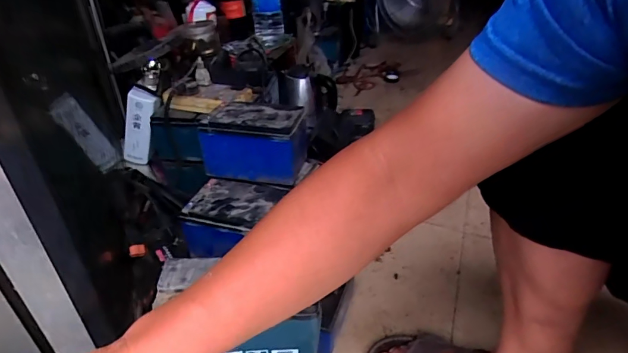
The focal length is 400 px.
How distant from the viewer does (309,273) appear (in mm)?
298

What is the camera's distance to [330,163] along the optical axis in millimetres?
339

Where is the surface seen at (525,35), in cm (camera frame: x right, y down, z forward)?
(13.0, -8.7, 24.4)

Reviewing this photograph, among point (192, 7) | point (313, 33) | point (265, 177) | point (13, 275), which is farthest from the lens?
point (313, 33)

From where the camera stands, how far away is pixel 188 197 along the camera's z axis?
0.840m

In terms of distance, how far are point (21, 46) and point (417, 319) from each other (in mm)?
917

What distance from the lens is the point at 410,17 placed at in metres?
2.423

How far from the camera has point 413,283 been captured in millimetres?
812

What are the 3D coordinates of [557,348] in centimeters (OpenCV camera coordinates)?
(28.1, 19.8, 45.8)

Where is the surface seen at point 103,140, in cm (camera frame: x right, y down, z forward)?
(-43.4, -7.4, 82.0)

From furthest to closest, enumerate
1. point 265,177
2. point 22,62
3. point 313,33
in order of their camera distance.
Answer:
point 313,33 → point 22,62 → point 265,177

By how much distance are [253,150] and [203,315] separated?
378mm

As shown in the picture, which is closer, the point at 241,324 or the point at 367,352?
the point at 241,324

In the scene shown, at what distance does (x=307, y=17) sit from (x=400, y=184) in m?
1.543

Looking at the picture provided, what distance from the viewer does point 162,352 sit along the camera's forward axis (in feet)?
0.816

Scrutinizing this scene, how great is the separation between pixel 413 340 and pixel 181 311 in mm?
521

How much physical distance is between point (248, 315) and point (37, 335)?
8.45 inches

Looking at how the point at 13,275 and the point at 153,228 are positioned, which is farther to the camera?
the point at 153,228

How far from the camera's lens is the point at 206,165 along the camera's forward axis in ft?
2.154

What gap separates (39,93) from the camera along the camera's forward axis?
2.389ft

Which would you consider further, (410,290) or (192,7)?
(192,7)

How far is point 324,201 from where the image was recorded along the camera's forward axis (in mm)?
315

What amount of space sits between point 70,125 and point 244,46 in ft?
2.064
